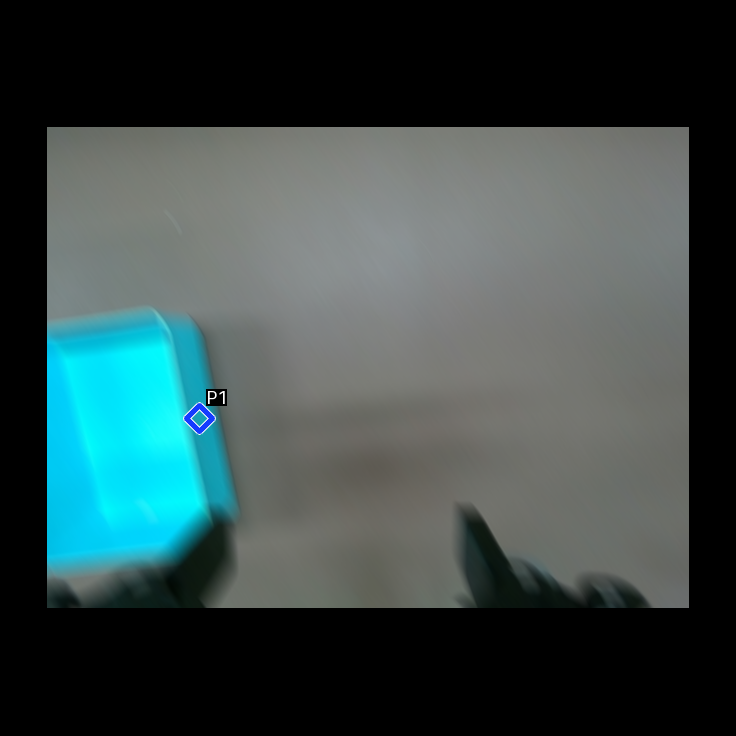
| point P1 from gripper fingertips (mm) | 436 |
